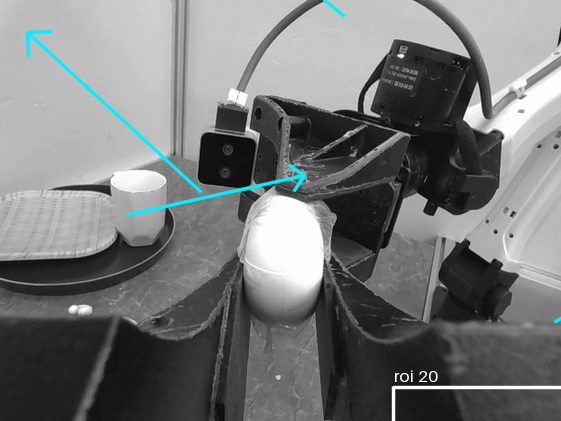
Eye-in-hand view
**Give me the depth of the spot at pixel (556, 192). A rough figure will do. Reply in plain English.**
About 416 mm from the camera.

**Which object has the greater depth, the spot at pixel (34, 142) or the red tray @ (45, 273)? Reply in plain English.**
The more distant is the spot at pixel (34, 142).

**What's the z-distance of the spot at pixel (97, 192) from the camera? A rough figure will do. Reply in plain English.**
The spot at pixel (97, 192) sits about 703 mm away.

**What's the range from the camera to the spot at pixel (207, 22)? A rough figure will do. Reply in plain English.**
It's roughly 855 mm from the lens.

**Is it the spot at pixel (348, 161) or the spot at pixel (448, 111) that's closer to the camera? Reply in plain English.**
the spot at pixel (348, 161)

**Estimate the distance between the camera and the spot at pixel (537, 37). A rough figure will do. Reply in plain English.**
It's about 597 mm away.

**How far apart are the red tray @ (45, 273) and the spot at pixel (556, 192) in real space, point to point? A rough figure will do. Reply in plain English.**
They're about 684 mm apart.

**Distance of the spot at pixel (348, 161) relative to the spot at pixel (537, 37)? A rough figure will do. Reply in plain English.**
Looks like 653 mm.

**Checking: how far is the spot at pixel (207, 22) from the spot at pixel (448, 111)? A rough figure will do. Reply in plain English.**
approx 774 mm

